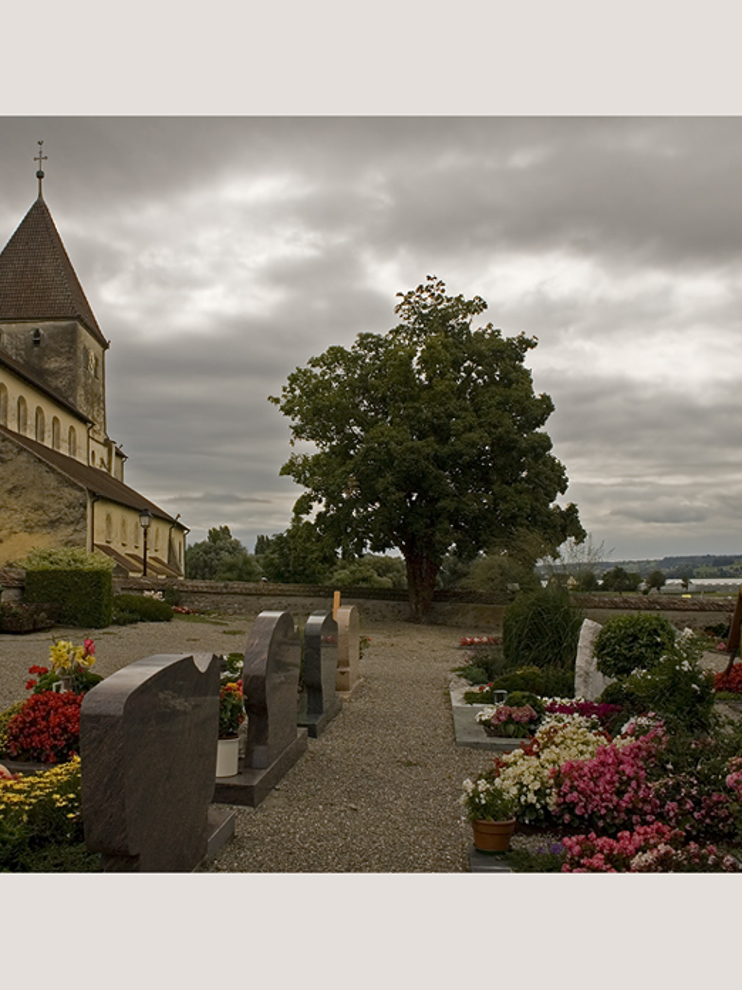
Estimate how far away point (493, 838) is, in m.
5.36
